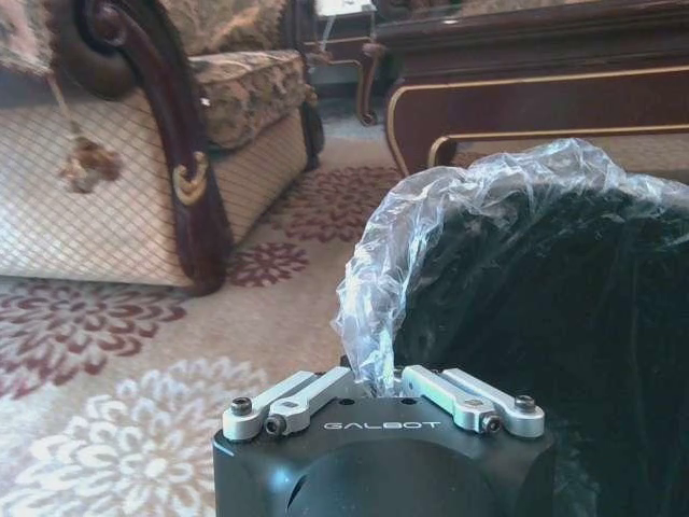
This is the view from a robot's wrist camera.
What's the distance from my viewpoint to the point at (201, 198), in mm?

Somewhere near 914 mm.

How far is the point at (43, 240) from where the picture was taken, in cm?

Approximately 95.7 cm.

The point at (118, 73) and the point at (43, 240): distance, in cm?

approx 47.8 cm

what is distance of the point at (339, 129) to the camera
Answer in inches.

Its depth is about 84.9 in.

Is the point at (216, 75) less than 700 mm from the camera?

no

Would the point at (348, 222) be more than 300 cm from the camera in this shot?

no

